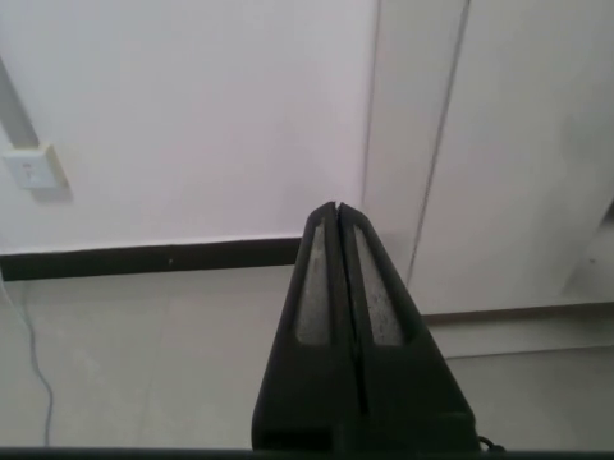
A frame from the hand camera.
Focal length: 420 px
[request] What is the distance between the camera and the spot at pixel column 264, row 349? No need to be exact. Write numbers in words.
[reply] Sixty-three centimetres.
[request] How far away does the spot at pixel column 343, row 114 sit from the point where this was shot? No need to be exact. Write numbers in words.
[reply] Fifty-nine centimetres.
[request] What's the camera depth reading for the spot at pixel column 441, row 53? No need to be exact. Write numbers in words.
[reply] Thirty-four centimetres.
